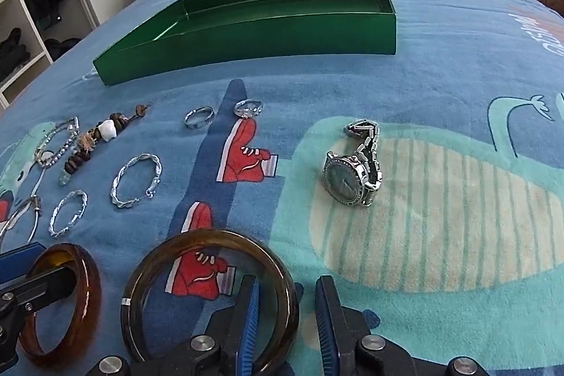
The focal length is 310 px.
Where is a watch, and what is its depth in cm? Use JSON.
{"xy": [353, 178], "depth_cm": 13.2}
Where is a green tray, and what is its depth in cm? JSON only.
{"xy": [317, 4], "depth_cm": 32.4}
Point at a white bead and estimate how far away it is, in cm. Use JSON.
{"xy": [107, 131], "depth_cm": 20.8}
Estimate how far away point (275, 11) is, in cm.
32.6
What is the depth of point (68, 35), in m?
1.209
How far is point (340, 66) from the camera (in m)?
0.203
